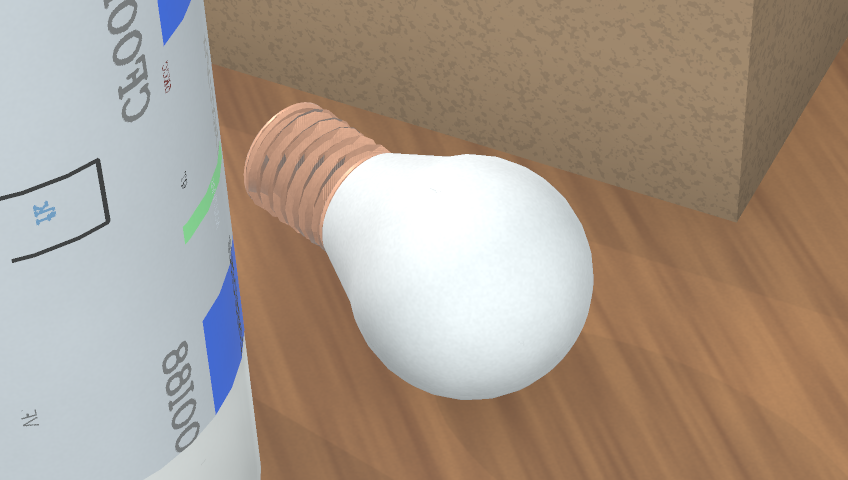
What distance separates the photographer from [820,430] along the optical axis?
47.6 cm

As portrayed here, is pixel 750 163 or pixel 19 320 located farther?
pixel 750 163

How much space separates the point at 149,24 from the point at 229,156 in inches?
7.08

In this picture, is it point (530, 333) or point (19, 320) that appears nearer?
point (19, 320)

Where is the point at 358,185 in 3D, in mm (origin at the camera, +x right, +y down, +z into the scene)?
(-13, -11, 478)

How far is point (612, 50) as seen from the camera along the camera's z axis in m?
0.507

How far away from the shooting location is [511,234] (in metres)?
0.455

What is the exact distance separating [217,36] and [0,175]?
0.207m

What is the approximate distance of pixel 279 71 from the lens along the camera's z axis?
56.1 centimetres

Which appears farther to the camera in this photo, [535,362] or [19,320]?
[535,362]

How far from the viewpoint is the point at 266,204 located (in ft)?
1.641

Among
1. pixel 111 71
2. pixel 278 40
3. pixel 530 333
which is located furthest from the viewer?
pixel 278 40

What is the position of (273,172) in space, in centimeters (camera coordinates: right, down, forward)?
(-3.2, -1.4, 49.5)

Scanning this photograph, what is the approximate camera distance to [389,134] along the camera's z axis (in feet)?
1.800

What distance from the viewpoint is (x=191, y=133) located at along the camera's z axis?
0.390 m

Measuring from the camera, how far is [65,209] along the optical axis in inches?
14.60

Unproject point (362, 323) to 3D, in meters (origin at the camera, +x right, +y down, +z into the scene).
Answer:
(-0.012, 0.017, 0.468)

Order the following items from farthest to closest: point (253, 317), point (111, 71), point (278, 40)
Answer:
point (278, 40) → point (253, 317) → point (111, 71)

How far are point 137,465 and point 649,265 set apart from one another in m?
0.144

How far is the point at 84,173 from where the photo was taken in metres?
0.369

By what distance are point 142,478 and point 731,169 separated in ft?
0.529

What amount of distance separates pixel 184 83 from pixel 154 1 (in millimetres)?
22

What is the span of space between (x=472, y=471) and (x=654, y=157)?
0.302 feet
